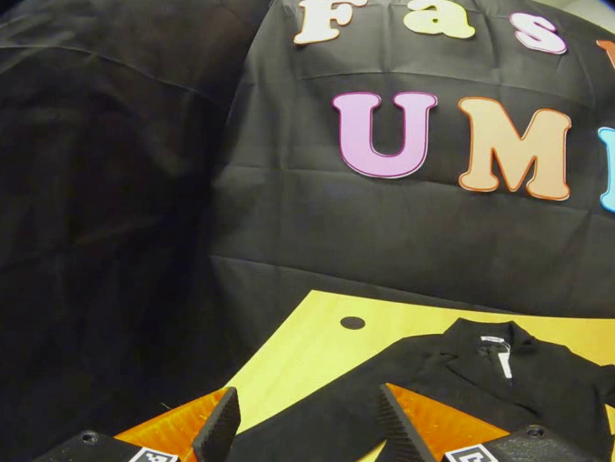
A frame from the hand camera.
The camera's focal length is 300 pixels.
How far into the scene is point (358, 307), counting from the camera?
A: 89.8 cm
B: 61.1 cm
B: 61.1 cm
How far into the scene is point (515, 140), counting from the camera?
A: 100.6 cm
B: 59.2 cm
B: 59.2 cm
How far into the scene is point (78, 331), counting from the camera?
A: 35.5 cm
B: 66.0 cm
A: 35.5 cm
